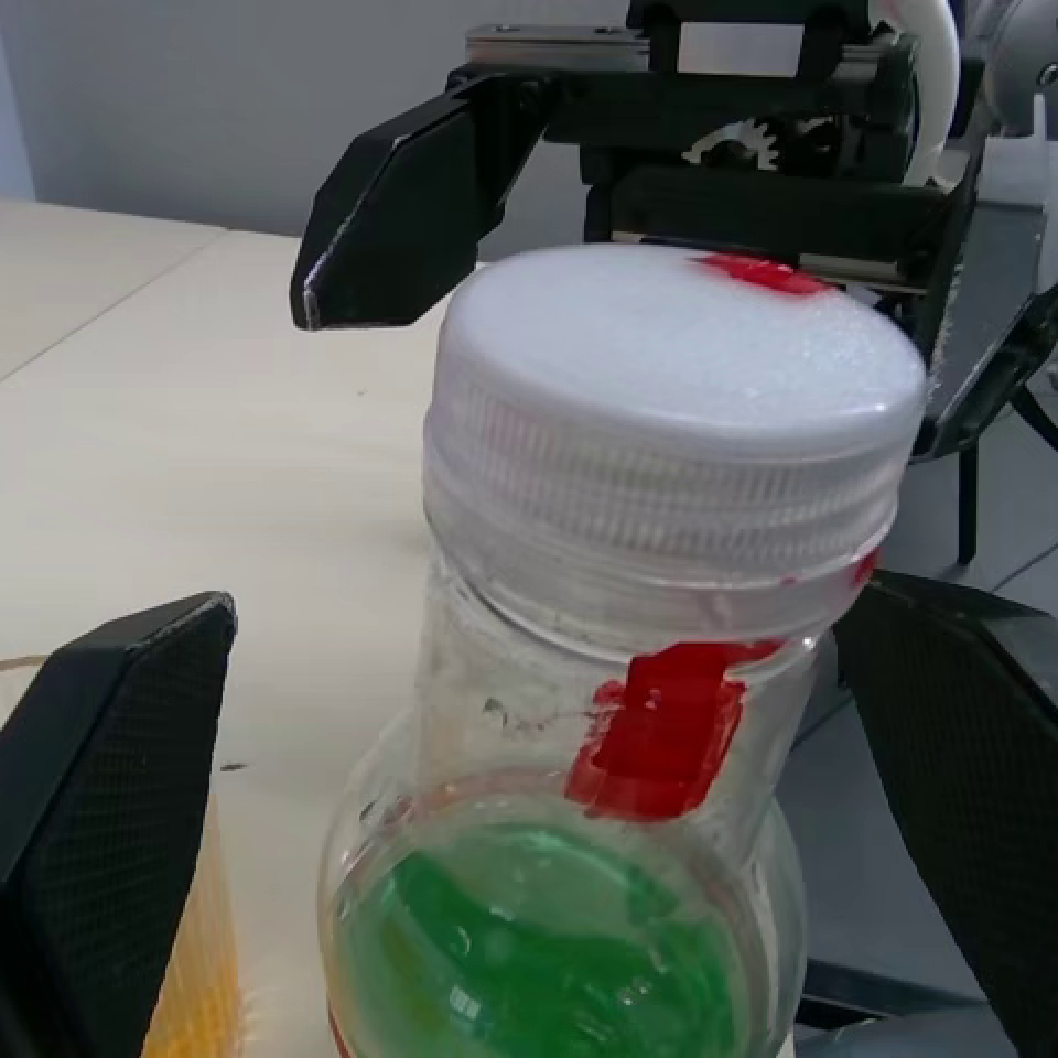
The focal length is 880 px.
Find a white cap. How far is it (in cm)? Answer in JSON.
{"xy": [673, 430], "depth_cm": 5.7}
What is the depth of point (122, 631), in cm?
8.2
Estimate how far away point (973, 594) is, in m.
0.080
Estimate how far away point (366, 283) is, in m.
0.126
